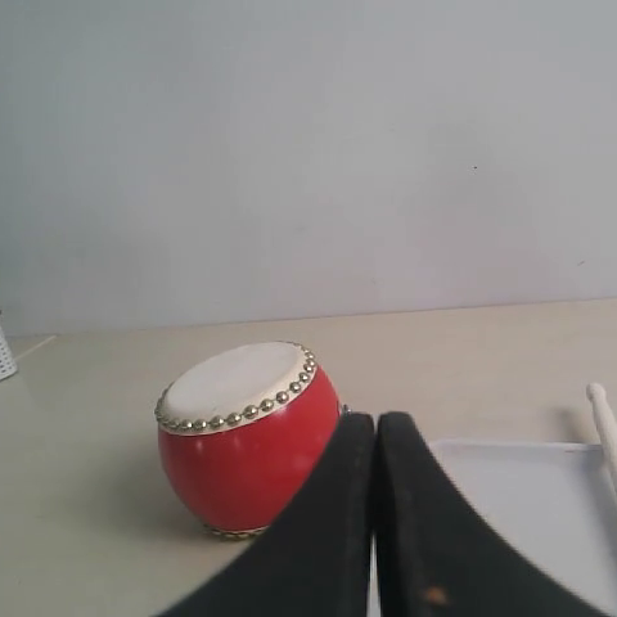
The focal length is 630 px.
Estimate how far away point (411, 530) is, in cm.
7.7
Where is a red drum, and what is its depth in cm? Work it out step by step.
Pixel: (247, 420)
Edge pixels: (172, 484), (330, 382)
Span in pixels = sqrt((330 - 172)**2 + (484 - 382)**2) = 188 px
Actual span ~ 12.0 cm
Depth = focal length * actual span / span in pixels = 630 * 12.0 / 188 = 40.2 cm
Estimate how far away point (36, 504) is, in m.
0.570
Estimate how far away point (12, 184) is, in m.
0.891
